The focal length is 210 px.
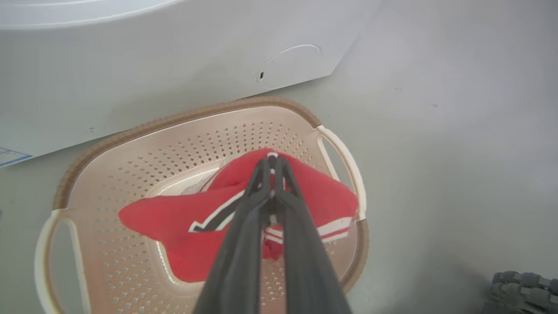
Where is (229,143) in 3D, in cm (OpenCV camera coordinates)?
(-7.3, -1.3, 33.0)

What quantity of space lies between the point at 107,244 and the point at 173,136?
0.141 metres

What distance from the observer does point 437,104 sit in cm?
48.3

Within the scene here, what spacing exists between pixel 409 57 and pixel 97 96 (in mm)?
618

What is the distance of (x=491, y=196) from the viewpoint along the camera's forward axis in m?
0.437

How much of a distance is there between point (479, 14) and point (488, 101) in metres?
0.308

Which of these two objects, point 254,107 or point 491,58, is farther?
point 491,58

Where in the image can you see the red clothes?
(165, 218)

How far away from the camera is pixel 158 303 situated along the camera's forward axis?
261 millimetres

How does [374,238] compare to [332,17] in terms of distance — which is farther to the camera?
[374,238]

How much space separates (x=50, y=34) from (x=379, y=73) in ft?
1.757

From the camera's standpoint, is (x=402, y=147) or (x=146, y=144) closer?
(x=146, y=144)

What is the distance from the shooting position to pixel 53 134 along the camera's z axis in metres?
0.299

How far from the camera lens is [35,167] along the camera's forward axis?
344mm

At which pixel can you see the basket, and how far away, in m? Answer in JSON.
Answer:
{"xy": [183, 117], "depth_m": 0.246}

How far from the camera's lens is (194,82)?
0.981 feet

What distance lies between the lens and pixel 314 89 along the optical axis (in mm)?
451

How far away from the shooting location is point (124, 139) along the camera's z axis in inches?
9.18

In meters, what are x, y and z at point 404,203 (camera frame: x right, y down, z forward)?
(0.243, 0.100, 0.410)
